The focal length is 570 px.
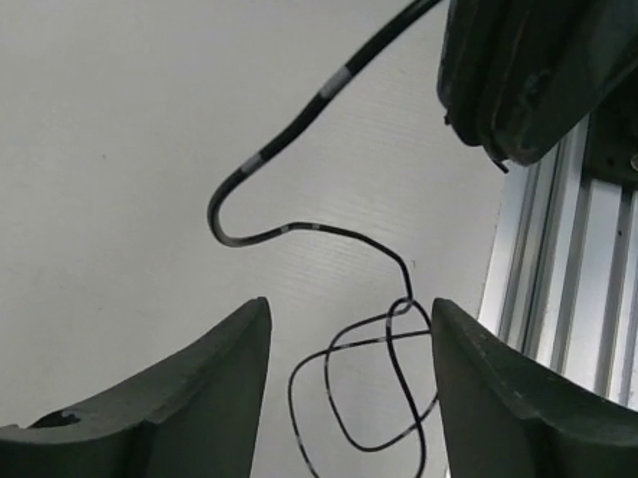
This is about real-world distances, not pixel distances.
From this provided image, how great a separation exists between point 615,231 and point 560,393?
1.096ft

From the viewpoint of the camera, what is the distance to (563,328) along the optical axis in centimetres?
35.3

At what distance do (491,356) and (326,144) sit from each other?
0.965ft

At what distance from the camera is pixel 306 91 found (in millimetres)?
392

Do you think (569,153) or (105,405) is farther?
(569,153)

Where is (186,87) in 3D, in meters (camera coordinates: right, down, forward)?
(-0.092, -0.103, 0.390)

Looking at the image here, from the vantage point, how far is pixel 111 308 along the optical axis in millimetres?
345

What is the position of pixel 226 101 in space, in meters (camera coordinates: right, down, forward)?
(-0.065, -0.093, 0.387)

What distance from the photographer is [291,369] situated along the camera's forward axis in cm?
33.8

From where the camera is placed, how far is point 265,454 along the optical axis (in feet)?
1.062

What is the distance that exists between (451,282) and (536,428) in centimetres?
29.6

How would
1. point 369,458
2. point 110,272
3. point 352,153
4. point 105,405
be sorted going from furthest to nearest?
point 352,153 → point 110,272 → point 369,458 → point 105,405

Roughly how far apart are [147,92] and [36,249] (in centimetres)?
12.5

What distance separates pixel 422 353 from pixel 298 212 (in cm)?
11.9

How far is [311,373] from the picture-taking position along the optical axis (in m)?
0.337

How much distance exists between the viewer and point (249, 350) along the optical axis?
12.2cm

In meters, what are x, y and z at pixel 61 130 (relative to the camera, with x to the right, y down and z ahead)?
(-0.171, -0.071, 0.378)

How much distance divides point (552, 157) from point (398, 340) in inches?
6.68

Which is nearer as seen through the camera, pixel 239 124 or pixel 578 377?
pixel 578 377

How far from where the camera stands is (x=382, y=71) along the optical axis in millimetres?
397

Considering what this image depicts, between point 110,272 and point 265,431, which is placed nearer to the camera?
point 265,431

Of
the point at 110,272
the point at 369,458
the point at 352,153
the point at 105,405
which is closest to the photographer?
the point at 105,405

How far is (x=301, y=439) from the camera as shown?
0.326 m
